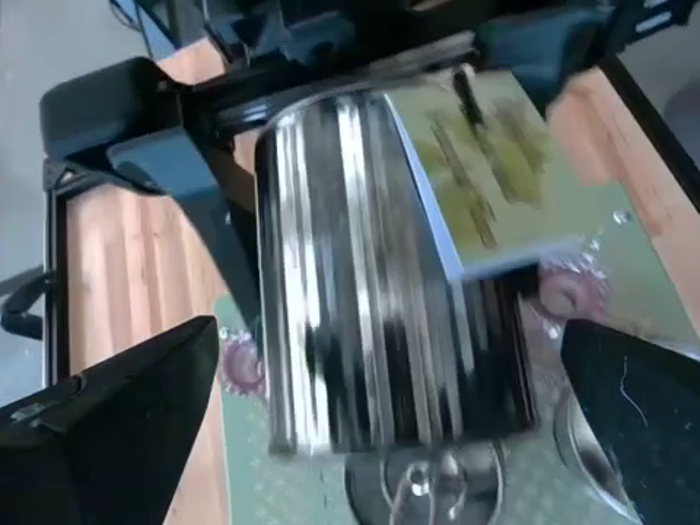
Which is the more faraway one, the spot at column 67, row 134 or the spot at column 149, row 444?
spot at column 67, row 134

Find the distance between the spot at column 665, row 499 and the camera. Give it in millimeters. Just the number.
77

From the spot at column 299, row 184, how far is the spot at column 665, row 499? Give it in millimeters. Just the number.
114

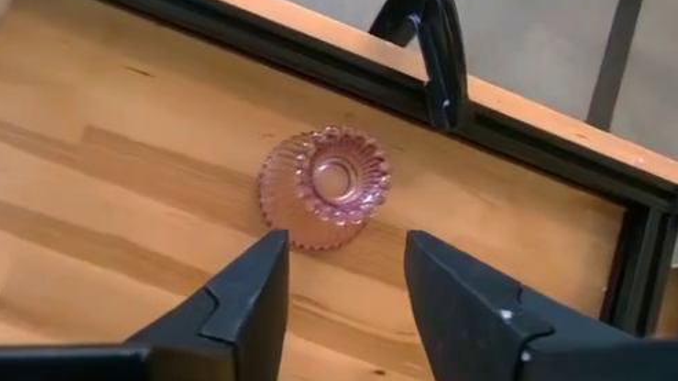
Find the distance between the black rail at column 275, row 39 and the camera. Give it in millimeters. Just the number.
242

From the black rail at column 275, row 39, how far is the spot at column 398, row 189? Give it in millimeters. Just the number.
110

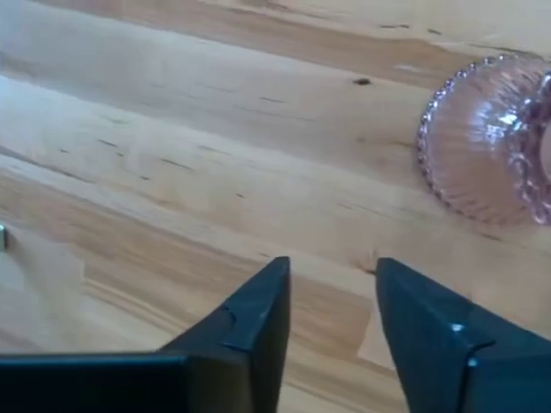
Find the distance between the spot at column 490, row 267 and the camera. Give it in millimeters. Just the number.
156

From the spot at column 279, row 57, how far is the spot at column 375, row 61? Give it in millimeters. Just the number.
44

